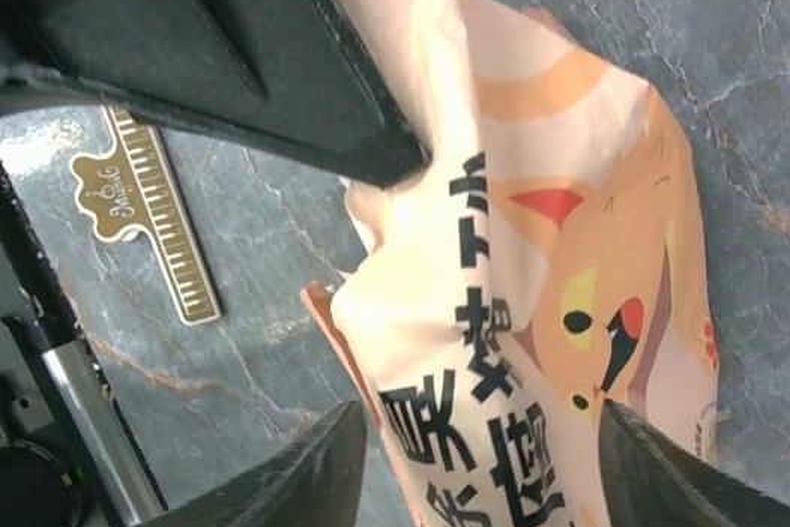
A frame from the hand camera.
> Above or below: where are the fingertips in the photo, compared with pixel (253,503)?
Above
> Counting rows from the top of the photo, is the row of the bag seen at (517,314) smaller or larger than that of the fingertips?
Smaller
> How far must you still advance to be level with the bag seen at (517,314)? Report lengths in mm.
Roughly 18 mm
